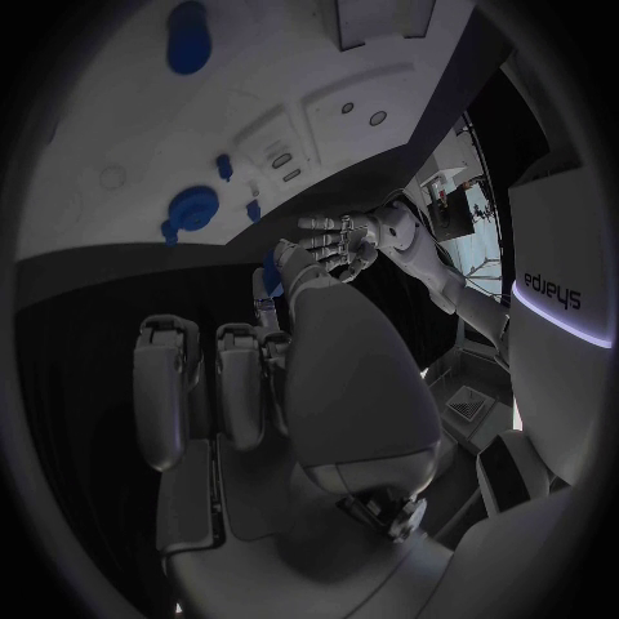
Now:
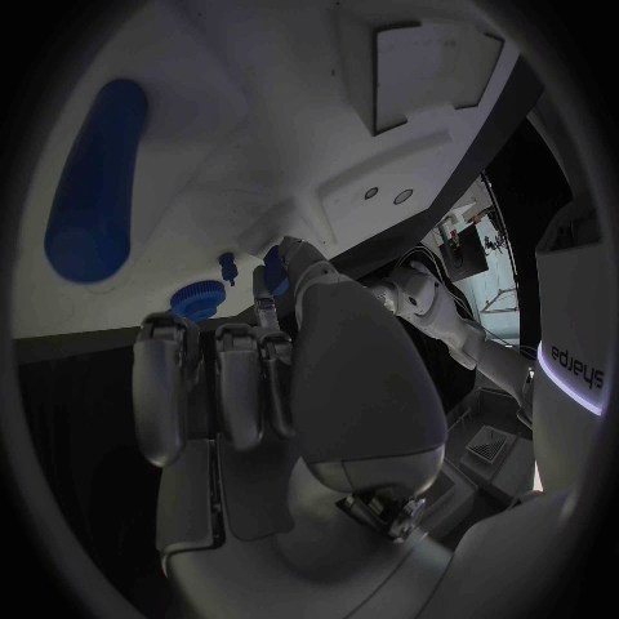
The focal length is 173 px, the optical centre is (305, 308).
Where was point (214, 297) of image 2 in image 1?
[208, 203]
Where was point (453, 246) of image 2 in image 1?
[441, 207]
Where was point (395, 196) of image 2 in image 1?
[370, 116]
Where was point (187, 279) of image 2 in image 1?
[186, 182]
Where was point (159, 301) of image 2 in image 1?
[158, 208]
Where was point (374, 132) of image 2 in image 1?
[341, 48]
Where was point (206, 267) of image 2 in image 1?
[205, 168]
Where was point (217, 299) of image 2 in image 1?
[211, 207]
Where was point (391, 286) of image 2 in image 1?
[373, 220]
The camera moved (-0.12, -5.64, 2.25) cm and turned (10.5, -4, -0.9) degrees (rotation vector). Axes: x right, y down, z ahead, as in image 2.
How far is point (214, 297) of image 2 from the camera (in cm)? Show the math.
Same point in image 1: (208, 203)
Lens distortion: too large to triangulate
Estimated depth ≈ 17.0 cm
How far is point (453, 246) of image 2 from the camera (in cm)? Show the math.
Same point in image 1: (441, 207)
Lens distortion: too large to triangulate
Estimated depth ≈ 119.6 cm
